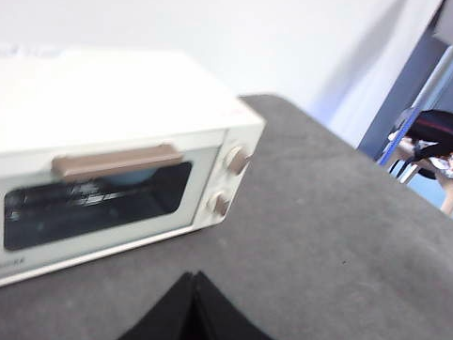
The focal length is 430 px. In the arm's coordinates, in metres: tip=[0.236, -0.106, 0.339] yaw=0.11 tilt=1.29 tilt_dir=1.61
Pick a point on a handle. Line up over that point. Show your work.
Handle: pixel (86, 166)
Going straight down, the gripper lands: below the image
Gap right in the image: about -0.068 m
Gap up in the image: about 0.254 m
Image right, in the arm's axes = (cos(yaw), sin(yaw)) = (cos(0.11), sin(0.11)) = (0.994, 0.110)
Image up, in the arm's axes = (-sin(yaw), cos(yaw)) = (-0.110, 0.994)
Move = gap right * image right + gap up * image up = -0.068 * (0.994, 0.110) + 0.254 * (-0.110, 0.994) = (-0.096, 0.245) m
New position = tip + move = (0.236, -0.106) + (-0.096, 0.245) = (0.140, 0.139) m
Distance to move = sqrt((-0.096)^2 + 0.245^2) = 0.263 m
Already lined up (within 0.02 m)? 0.263 >= 0.02, so no
